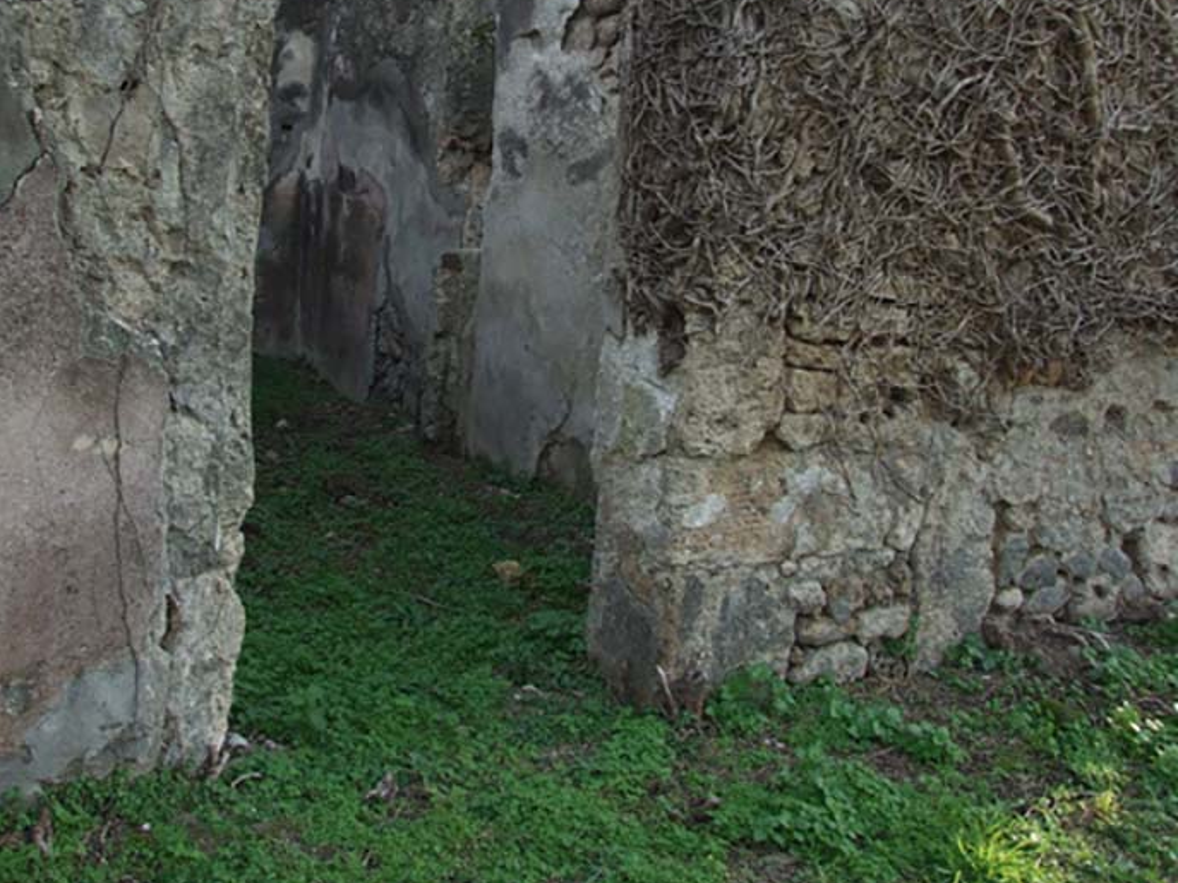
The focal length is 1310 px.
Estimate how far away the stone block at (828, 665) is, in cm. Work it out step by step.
Edges: (792, 662), (869, 662)
Actual size: about 21.4 cm
Apparent size = 869 - 792 = 77 px
Depth = focal length * actual size / apparent size = 1310 * 21.4 / 77 = 364.1 cm
